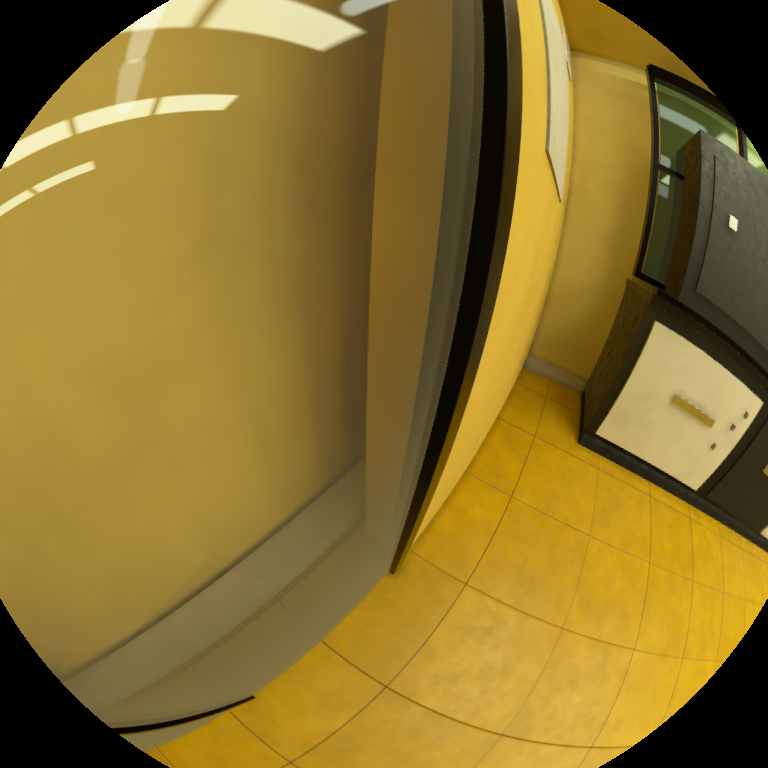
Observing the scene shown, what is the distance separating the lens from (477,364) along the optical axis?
0.338 meters

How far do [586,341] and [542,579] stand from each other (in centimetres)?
196.9

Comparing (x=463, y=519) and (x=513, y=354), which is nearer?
(x=513, y=354)

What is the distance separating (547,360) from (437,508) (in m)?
1.904

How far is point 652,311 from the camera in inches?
35.38

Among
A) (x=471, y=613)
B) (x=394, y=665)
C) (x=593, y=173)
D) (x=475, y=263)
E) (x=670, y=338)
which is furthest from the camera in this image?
(x=593, y=173)

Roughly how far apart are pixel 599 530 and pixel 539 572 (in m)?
0.502

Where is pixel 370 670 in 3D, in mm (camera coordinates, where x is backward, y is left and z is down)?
(-554, 49, 1041)

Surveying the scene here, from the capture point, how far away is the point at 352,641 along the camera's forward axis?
65.2 cm

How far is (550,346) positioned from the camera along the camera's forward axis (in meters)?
2.122

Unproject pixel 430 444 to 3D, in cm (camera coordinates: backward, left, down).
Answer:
(-39.2, -7.1, 9.2)

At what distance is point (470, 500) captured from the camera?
120.4 centimetres

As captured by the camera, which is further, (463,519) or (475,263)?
(463,519)

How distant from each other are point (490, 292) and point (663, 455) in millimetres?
2094

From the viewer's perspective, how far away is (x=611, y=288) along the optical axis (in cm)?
151.7

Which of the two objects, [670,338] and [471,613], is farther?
[670,338]

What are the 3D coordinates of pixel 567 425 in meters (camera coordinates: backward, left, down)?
(-1.660, -1.391, 0.315)

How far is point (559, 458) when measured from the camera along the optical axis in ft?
4.629

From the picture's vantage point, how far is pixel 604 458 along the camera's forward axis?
4.541 ft

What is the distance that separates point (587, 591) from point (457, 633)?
27.10 inches

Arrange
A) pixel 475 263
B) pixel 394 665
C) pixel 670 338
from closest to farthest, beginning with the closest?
pixel 475 263
pixel 394 665
pixel 670 338

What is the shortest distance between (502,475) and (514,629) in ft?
2.763

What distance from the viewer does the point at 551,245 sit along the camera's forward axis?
100.6 cm
